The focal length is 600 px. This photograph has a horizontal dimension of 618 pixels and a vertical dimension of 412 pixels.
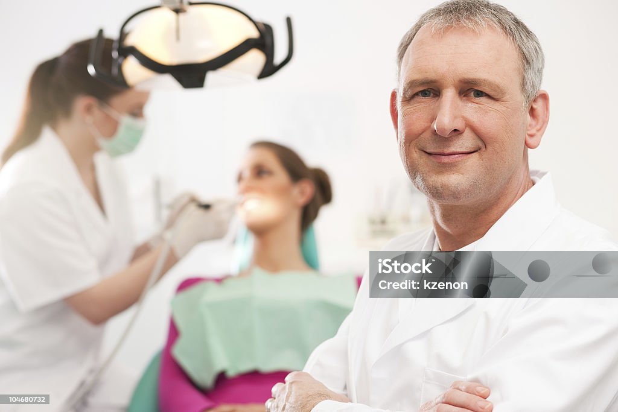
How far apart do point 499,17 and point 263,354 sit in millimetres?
1330

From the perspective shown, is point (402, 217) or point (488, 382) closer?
point (488, 382)

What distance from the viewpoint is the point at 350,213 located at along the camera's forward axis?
9.57 feet

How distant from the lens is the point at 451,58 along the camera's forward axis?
2.84 ft

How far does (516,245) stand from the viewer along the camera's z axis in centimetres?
91

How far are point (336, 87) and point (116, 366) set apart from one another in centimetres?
160

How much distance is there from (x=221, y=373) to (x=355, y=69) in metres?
1.56

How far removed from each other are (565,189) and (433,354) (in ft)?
4.01

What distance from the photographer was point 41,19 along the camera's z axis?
2.85 meters

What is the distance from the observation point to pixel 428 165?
91 cm

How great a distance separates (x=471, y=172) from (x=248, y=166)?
1.34m

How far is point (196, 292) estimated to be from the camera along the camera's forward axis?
2.05 metres

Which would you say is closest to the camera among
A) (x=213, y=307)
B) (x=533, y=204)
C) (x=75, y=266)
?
(x=533, y=204)

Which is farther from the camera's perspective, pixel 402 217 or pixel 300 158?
pixel 402 217

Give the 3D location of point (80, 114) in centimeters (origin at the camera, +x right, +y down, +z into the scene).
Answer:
(-73, -29, 191)

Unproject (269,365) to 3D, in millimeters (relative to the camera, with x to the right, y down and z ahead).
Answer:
(-125, 504, 1882)

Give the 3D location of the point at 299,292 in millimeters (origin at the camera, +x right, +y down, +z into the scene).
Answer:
(-33, 289, 1998)

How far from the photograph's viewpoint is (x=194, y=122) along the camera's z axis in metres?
3.06

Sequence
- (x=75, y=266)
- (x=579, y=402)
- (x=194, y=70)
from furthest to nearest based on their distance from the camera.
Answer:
1. (x=75, y=266)
2. (x=194, y=70)
3. (x=579, y=402)

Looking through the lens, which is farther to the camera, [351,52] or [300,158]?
[351,52]

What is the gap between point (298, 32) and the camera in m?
2.82

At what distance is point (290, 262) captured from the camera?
7.06 ft

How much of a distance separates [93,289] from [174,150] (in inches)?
57.6
